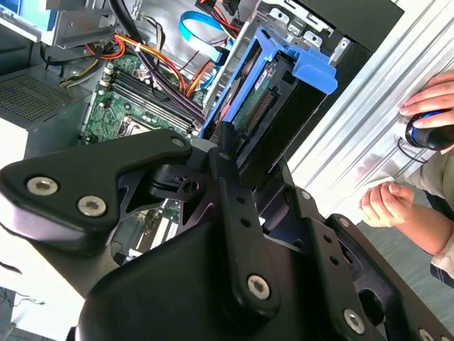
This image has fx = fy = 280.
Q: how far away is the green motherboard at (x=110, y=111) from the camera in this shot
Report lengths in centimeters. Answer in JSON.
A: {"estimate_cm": 44.0}
